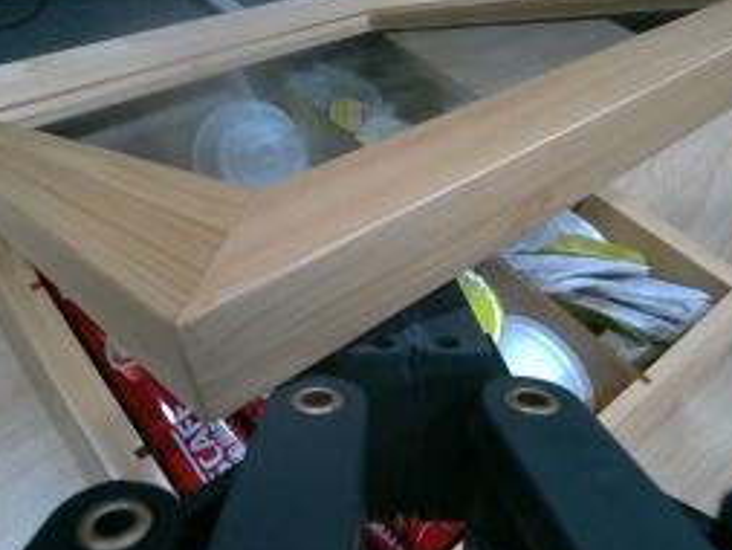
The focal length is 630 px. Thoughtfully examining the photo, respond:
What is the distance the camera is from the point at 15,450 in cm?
22.9

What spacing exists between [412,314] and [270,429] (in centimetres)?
3.0

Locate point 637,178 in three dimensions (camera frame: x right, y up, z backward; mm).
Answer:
(174, 63, -415)

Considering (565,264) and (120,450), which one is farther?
(565,264)

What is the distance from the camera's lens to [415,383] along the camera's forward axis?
80 millimetres

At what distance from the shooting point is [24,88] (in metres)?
0.376

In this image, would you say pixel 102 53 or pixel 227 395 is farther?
pixel 102 53

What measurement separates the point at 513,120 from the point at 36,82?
0.376 m

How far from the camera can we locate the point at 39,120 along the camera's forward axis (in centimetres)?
23.7

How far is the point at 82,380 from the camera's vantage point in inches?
6.49

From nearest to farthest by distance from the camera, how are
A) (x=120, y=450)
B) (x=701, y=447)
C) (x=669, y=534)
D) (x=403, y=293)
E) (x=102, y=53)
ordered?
(x=669, y=534), (x=403, y=293), (x=120, y=450), (x=701, y=447), (x=102, y=53)

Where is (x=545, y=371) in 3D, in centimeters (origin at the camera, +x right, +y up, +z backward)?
(6.1, -3.3, -21.9)

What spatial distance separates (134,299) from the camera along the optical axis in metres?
0.071

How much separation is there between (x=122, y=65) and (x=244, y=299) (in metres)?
0.402

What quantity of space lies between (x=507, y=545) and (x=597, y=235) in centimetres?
21.4

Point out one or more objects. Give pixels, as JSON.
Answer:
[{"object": "glass-paned lid", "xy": [392, 189]}]

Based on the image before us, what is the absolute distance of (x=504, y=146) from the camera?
0.306ft

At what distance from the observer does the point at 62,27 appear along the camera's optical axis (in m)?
1.594
